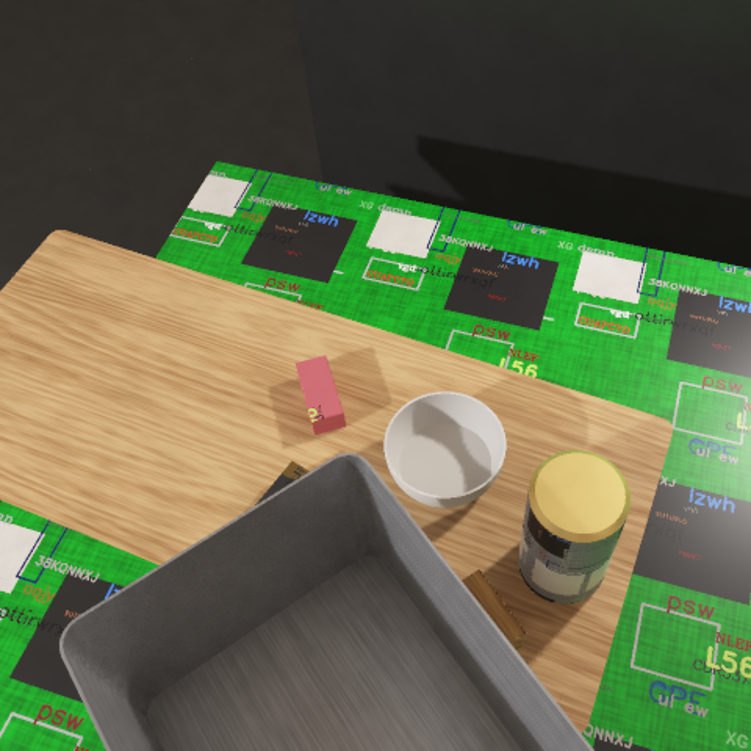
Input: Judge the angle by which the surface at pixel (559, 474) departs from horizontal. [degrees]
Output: roughly 0°
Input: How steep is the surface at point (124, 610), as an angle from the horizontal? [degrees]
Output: roughly 90°
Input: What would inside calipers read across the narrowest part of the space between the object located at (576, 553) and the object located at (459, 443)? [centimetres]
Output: roughly 4.1 centimeters
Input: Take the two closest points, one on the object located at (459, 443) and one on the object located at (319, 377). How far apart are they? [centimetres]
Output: roughly 4.5 centimeters
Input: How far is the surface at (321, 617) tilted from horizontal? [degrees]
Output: roughly 0°
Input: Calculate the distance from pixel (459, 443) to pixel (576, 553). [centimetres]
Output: roughly 18.2 centimeters
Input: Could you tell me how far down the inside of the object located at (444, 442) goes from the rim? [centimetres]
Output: roughly 3.3 centimeters
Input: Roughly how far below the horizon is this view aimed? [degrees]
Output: roughly 56°
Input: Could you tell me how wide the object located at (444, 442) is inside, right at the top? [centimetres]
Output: roughly 9.2 centimeters
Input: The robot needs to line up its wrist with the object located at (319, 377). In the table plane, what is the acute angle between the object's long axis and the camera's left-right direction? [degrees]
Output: roughly 74°
